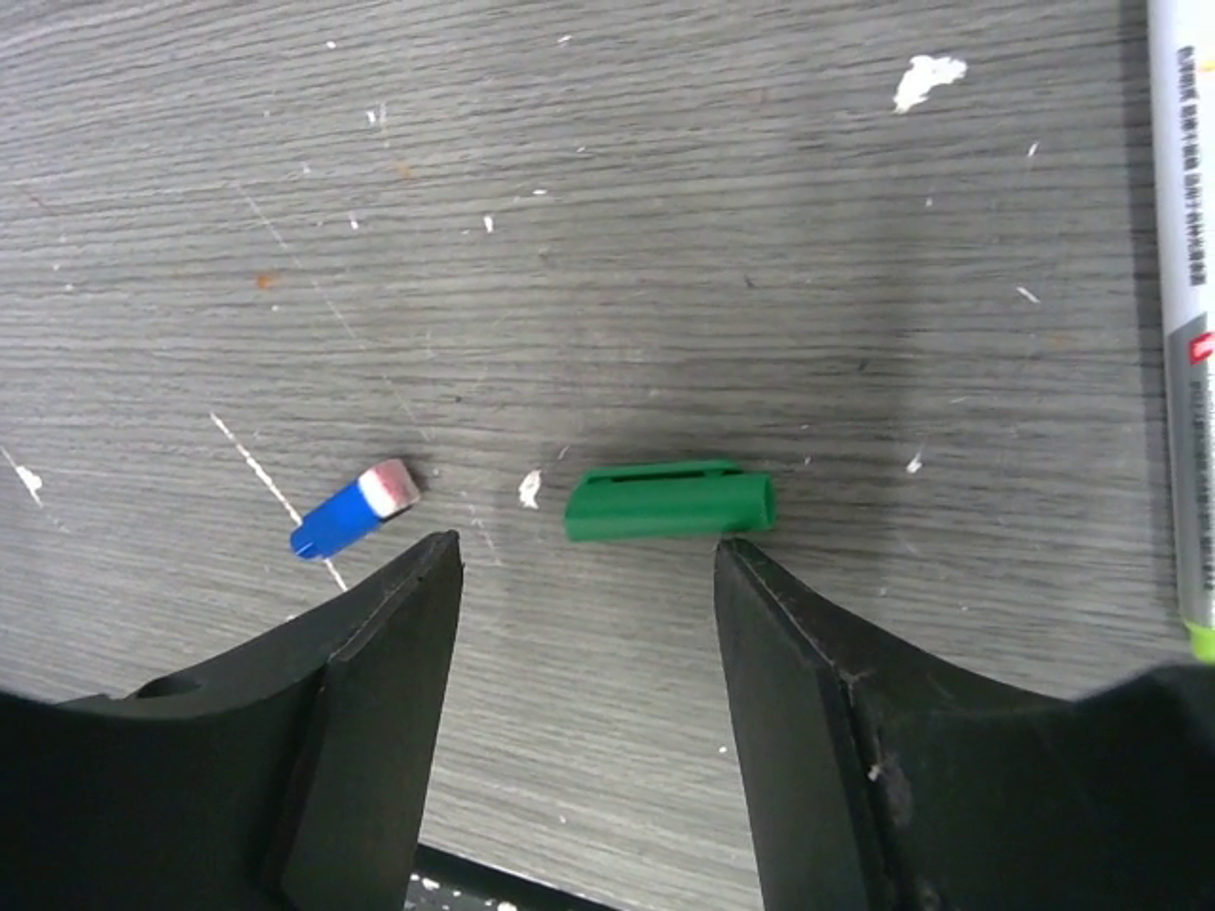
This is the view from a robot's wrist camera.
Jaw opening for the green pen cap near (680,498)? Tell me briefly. 1.5 centimeters, roughly.
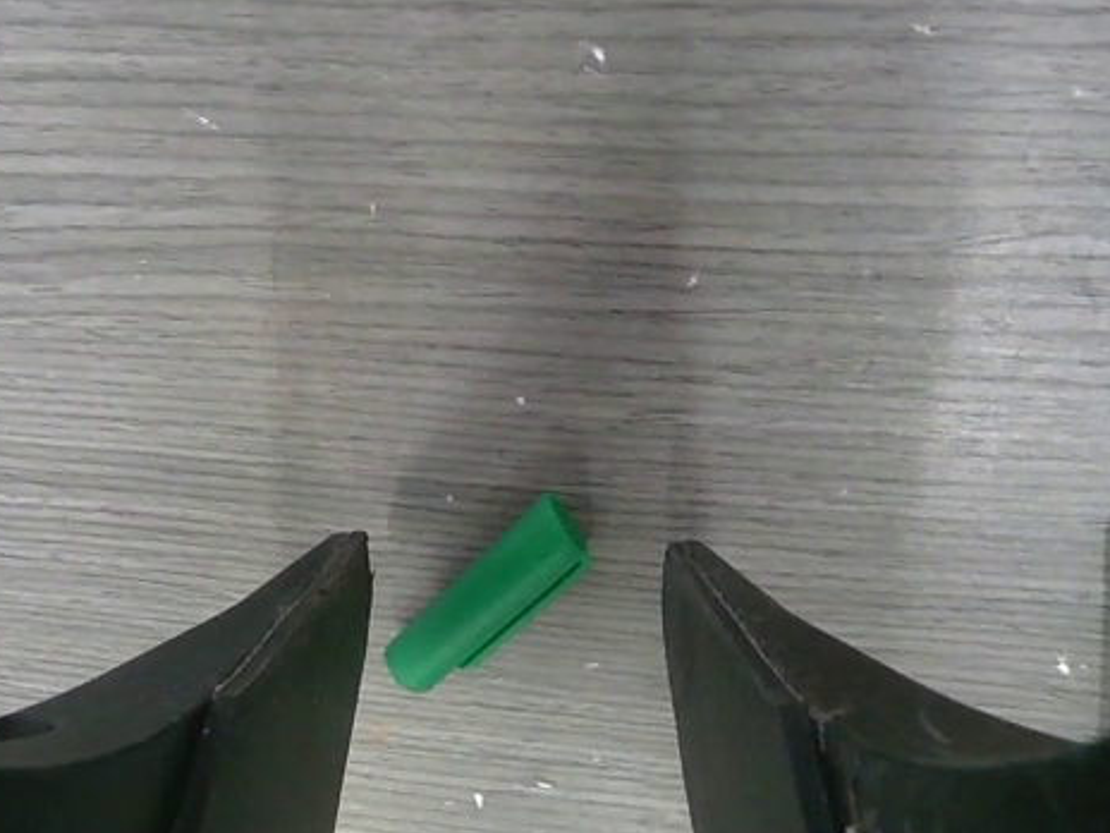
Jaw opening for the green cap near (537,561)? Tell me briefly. 1.3 centimeters, roughly.
